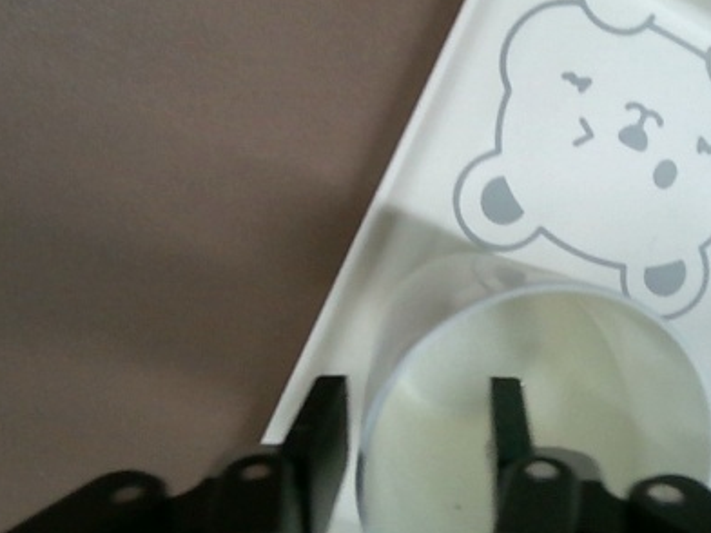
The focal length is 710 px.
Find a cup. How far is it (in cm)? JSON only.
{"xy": [613, 390], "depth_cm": 18.0}
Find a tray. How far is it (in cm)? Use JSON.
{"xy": [623, 131], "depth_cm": 22.5}
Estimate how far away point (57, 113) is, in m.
0.196
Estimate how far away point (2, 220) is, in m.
0.196
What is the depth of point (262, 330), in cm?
21.2
